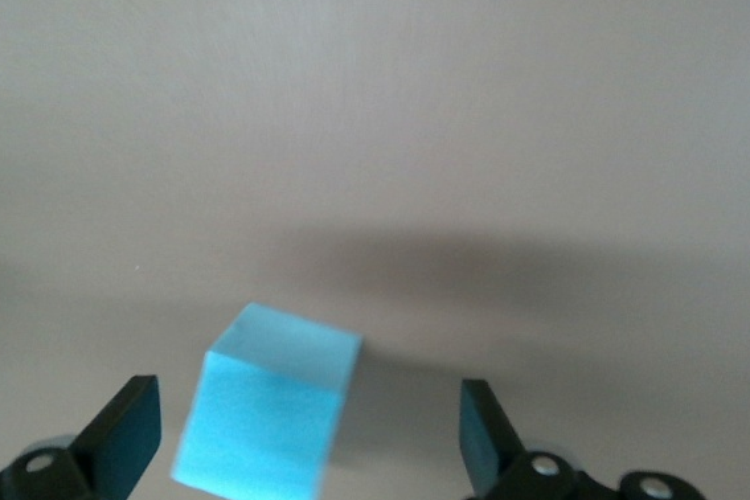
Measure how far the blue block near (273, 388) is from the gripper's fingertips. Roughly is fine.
2 inches
